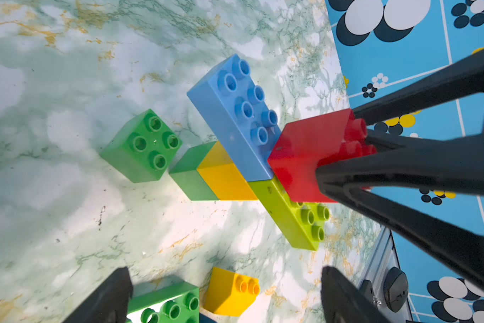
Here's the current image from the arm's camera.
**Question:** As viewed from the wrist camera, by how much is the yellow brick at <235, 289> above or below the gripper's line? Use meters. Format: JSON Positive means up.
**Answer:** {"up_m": -0.097}

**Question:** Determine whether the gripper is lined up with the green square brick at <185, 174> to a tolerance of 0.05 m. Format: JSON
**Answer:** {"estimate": true}

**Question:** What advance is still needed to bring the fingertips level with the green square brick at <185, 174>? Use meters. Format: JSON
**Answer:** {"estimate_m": 0.094}

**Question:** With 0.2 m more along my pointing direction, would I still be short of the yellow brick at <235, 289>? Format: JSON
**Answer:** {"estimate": false}

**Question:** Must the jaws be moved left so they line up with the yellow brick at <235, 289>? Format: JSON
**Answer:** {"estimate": false}

